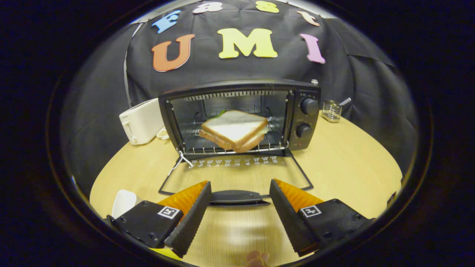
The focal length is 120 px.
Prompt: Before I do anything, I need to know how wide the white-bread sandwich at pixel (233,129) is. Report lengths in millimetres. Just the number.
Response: 127

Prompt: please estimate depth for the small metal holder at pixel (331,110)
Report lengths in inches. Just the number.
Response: 17.0

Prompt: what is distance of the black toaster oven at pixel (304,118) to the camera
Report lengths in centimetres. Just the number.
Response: 22.8

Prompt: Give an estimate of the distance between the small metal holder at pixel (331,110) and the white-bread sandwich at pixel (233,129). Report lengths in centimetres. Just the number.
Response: 49.4

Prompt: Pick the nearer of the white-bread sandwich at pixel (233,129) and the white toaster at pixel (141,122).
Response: white-bread sandwich

